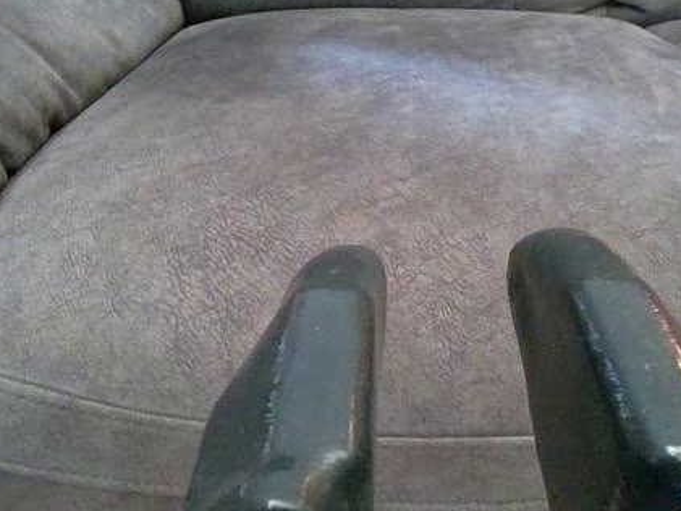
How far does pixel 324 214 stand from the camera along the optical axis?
325 millimetres

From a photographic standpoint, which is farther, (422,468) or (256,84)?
(256,84)

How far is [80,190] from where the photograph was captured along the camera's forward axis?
354 mm

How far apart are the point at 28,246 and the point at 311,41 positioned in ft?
0.96

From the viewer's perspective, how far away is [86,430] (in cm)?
29.1

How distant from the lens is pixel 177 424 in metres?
0.29

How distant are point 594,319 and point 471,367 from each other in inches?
8.80

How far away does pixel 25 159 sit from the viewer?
390 millimetres

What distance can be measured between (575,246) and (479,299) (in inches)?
8.44

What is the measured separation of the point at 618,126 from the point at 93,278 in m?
0.30

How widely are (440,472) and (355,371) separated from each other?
0.805 ft

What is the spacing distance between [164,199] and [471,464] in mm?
201

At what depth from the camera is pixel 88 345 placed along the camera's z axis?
0.29 metres

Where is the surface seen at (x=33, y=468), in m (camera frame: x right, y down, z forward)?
(-0.140, 0.097, 0.296)

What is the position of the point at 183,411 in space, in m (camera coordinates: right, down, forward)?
(-0.069, 0.069, 0.288)

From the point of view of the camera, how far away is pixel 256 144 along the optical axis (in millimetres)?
372

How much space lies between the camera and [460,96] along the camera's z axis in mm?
408

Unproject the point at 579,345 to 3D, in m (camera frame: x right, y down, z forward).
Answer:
(0.025, 0.009, 0.067)

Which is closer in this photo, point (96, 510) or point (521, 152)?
point (96, 510)

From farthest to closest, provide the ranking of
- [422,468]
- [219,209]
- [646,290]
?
[219,209]
[422,468]
[646,290]

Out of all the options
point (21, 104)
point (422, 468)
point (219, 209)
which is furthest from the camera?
point (21, 104)

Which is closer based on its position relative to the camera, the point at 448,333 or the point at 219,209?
the point at 448,333

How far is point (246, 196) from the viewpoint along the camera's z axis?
33.8 cm
